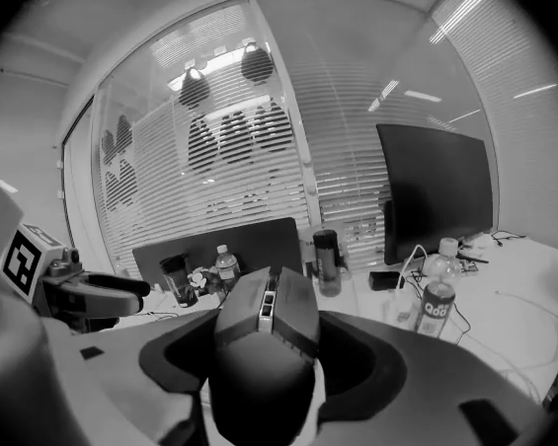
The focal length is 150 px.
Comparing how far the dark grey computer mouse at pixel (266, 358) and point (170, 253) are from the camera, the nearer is the dark grey computer mouse at pixel (266, 358).
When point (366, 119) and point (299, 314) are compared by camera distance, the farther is point (366, 119).
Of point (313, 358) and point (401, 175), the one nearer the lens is point (313, 358).
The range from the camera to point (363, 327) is 6.7 cm.
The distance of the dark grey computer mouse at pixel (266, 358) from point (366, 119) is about 68.0 cm.
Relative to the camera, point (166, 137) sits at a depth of 54.2 cm.
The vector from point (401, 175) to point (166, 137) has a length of 89.5 cm.
